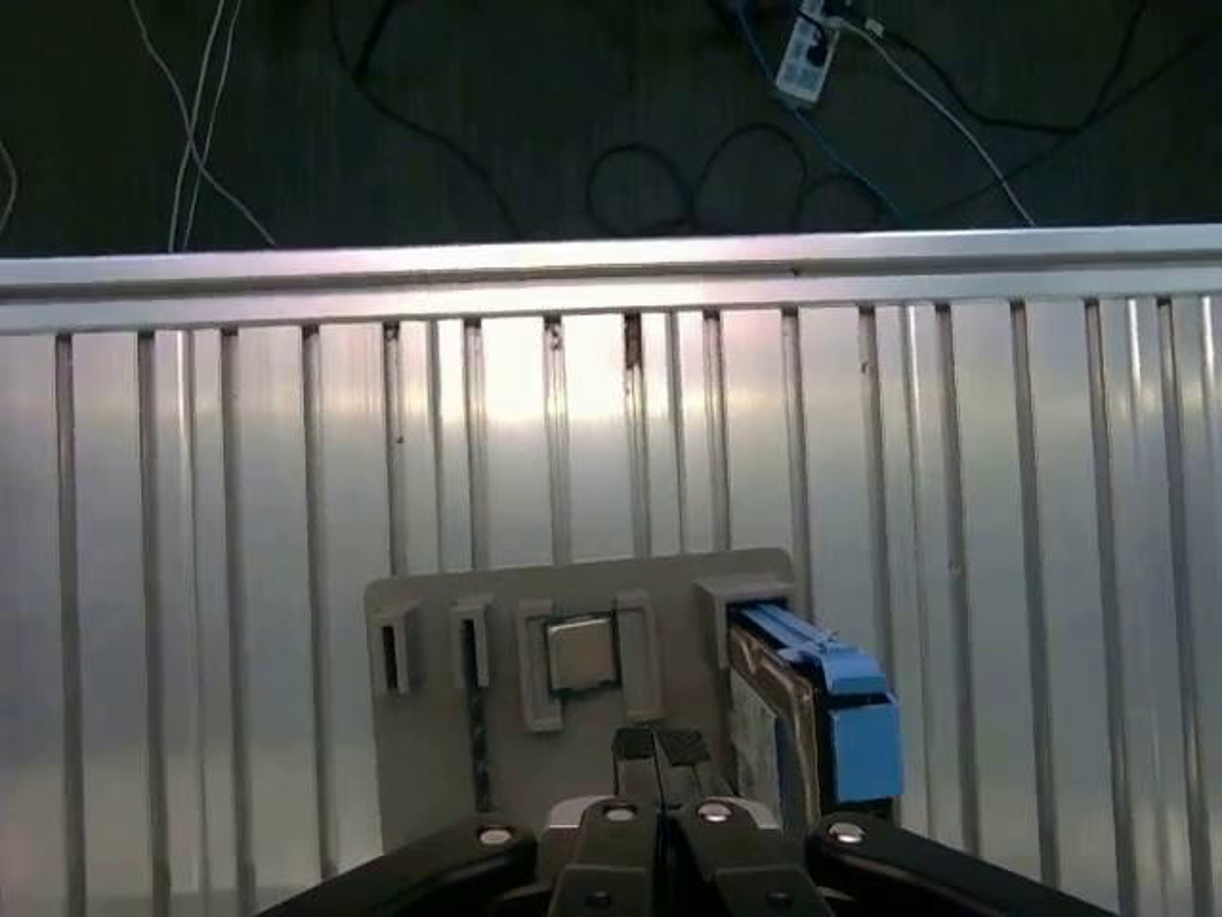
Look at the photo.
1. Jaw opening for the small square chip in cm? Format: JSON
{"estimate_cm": 3.2}
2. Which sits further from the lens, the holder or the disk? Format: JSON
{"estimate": "holder"}
